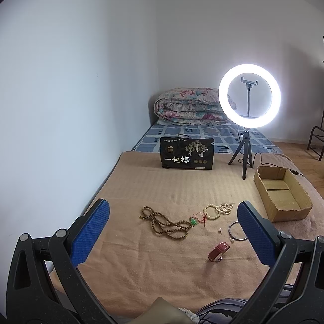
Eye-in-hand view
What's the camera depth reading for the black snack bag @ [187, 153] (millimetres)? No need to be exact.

663

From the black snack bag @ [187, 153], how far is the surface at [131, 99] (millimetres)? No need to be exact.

540

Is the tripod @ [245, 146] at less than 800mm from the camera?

yep

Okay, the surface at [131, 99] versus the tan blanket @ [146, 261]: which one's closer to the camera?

tan blanket @ [146, 261]

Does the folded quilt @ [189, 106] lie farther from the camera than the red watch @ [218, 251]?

yep

